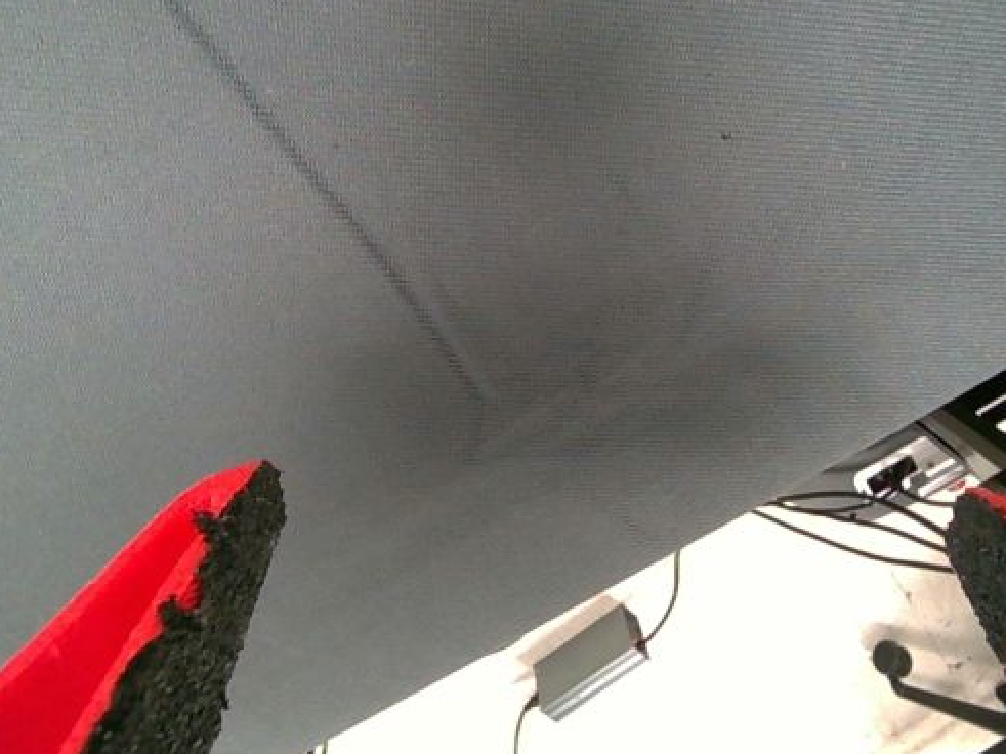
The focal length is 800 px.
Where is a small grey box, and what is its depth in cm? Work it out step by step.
Pixel: (587, 673)
Edges: (539, 697), (638, 627)
Apparent span = sqrt((638 - 539)^2 + (697 - 627)^2) = 121 px
Physical span: about 21.6 cm
Depth = focal length * physical span / apparent span = 800 * 21.6 / 121 = 142.8 cm
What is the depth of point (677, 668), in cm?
143.9
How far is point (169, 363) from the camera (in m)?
0.160
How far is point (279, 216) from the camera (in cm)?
15.1
